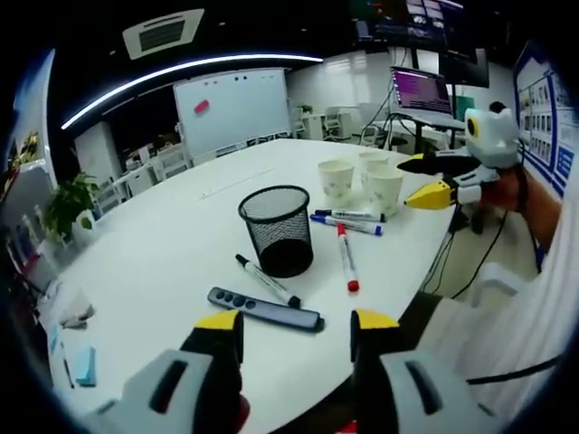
The distance of the blue marker at x=349, y=224 from pixel x=272, y=61 is about 571.7 cm.
From the lens, the white round table at x=163, y=244 is about 36.1 cm away.
The camera sees the black marker at x=268, y=279 at a depth of 23.6 cm.
Relative to the camera, pixel x=272, y=61 sits at a depth of 388.2 cm.
From where the picture was taken, the blue marker at x=349, y=224 is about 31.7 cm away.
The camera sees the red marker at x=346, y=255 at a depth of 25.6 cm.
Between pixel x=359, y=206 and pixel x=381, y=278, the one that lies farther from the camera is pixel x=359, y=206.
Given the dark laser pointer at x=265, y=306 and pixel x=407, y=193, the farther one from the lens is pixel x=407, y=193.
